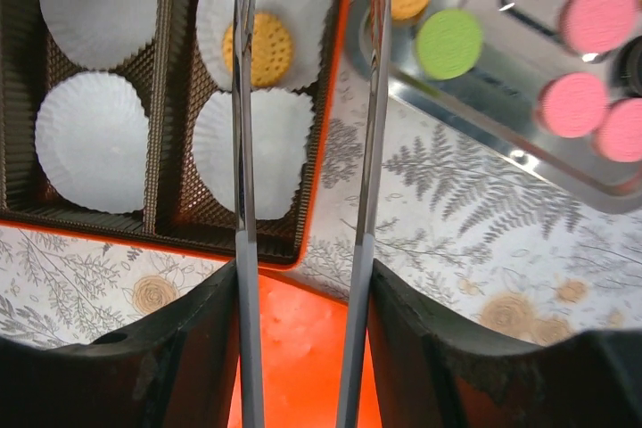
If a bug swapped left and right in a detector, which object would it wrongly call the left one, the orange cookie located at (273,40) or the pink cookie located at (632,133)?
the pink cookie
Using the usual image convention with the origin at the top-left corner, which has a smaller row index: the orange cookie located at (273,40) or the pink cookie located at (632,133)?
the orange cookie
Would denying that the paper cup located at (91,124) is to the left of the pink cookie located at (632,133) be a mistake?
yes
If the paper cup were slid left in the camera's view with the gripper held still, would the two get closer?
no
